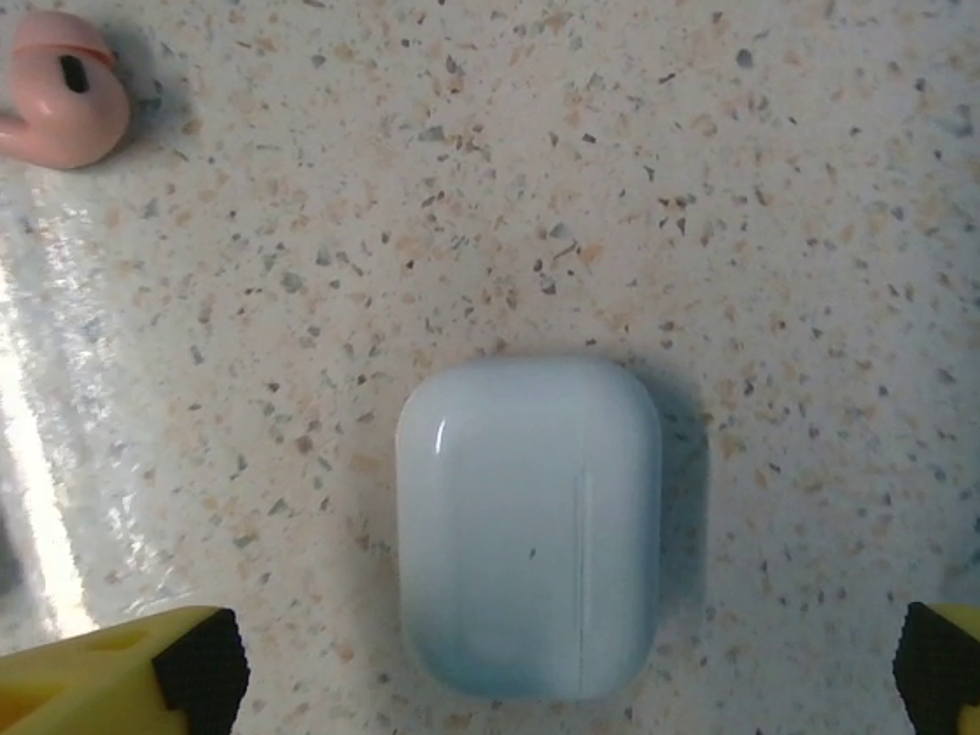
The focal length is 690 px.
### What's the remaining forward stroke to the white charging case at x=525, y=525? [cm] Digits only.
2.0

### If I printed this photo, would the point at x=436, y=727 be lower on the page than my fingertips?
Yes

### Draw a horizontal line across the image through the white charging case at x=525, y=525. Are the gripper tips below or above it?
Below

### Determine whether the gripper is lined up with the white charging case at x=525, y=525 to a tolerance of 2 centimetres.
Yes

